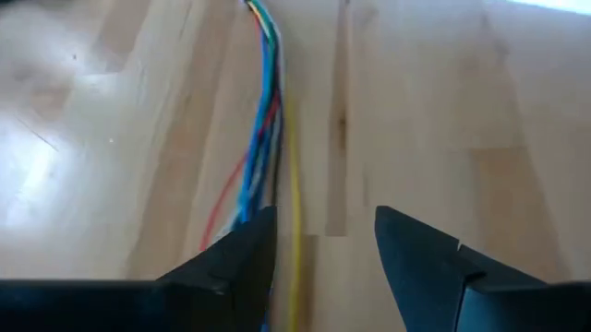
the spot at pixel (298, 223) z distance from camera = 15.6 cm
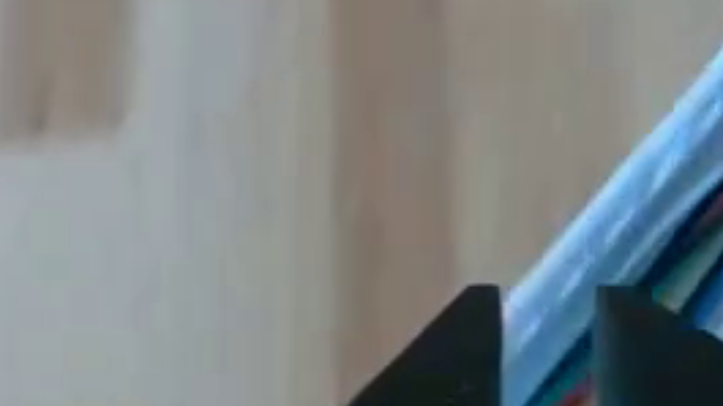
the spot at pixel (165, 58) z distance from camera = 24.7 cm
